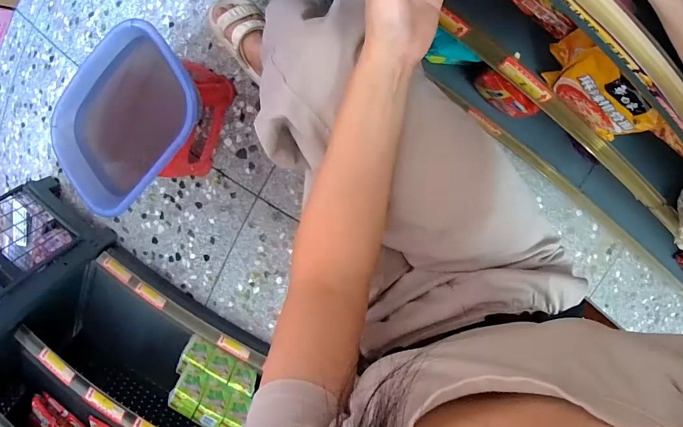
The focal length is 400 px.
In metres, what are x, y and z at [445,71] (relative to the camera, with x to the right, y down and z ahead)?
(0.208, -0.294, 0.770)

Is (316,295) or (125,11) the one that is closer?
(316,295)

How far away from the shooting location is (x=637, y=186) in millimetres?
567

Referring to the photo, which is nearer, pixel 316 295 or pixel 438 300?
pixel 316 295

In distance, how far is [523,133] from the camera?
2.615 ft

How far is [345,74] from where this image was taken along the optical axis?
13.83 inches

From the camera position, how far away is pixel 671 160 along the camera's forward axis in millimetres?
521

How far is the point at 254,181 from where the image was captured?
1.039 meters

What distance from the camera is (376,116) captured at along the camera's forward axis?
1.090 ft

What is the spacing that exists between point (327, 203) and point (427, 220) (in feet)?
0.371

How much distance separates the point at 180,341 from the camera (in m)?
1.014

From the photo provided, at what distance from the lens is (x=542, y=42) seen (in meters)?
0.506

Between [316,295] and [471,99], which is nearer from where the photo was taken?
[316,295]

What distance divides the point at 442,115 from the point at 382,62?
3.78 inches

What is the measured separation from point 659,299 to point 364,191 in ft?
4.713

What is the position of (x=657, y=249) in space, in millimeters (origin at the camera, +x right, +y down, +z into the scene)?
(901, 125, 894)

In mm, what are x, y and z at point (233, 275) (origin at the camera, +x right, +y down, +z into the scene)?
(-314, 176, 1113)

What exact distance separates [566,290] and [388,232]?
225 millimetres

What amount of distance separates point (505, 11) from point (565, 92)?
0.153 meters

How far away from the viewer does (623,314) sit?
114.0cm

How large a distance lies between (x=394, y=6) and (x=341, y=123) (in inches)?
4.25

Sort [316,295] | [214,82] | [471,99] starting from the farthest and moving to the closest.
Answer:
[214,82] → [471,99] → [316,295]

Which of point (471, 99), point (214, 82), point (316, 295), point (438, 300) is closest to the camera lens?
point (316, 295)
